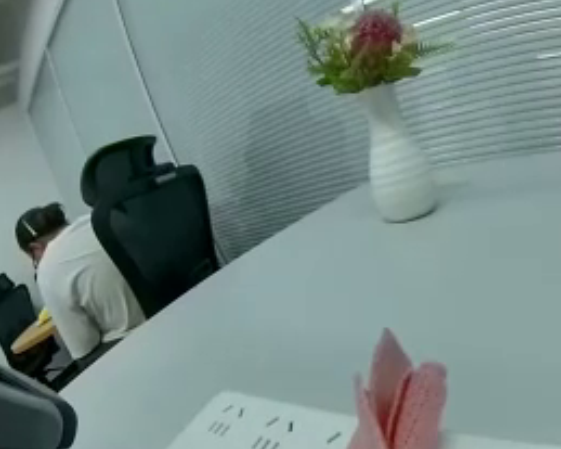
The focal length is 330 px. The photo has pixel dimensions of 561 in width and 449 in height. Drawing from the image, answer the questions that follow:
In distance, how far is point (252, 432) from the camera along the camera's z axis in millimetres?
160

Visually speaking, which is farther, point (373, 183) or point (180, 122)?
point (180, 122)

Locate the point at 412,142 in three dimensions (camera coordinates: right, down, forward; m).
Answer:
(0.189, -0.131, 0.477)

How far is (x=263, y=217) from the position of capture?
145.5 cm

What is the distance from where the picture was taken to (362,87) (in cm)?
46.9

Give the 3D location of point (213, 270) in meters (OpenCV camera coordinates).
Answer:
(-0.254, 0.163, 1.279)

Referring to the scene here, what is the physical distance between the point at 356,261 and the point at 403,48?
0.295 metres

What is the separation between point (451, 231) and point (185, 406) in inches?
14.16

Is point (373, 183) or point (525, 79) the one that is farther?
point (525, 79)

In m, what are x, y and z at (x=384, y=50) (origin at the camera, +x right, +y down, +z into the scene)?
(0.123, -0.239, 0.426)

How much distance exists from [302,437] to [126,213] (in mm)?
1011

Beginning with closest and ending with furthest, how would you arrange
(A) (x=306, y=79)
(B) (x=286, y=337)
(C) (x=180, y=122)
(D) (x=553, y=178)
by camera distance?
(B) (x=286, y=337) < (D) (x=553, y=178) < (A) (x=306, y=79) < (C) (x=180, y=122)

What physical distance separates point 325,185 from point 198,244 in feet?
1.628

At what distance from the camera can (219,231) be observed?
5.614 feet

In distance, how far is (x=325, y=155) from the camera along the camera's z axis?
1.129 metres

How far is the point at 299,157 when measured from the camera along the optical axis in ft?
3.956

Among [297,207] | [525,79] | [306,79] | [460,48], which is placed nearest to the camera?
[525,79]

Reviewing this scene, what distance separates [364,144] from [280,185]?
405mm

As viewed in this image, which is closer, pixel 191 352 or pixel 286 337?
pixel 286 337

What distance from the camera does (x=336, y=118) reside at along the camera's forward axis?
1.053 m

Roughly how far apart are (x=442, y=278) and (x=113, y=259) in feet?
3.199

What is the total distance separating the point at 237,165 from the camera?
4.741 ft

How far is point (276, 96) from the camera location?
1184mm
